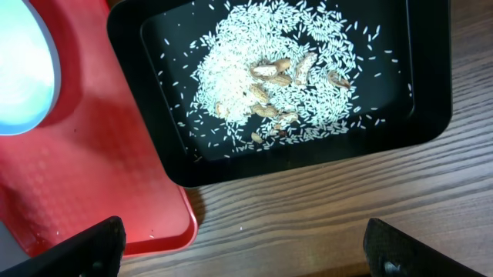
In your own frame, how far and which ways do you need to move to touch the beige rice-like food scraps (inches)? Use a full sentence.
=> Head 0.9 in to the right, 0.9 in up and 6.9 in forward.
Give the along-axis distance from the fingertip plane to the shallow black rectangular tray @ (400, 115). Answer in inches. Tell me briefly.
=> About 6.4 in along the axis.
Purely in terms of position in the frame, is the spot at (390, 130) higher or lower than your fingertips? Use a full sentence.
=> The spot at (390, 130) is higher in the frame.
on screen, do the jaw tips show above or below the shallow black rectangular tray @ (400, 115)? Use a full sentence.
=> In the frame, the jaw tips are below the shallow black rectangular tray @ (400, 115).
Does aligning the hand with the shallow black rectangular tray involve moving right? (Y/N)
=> Y.
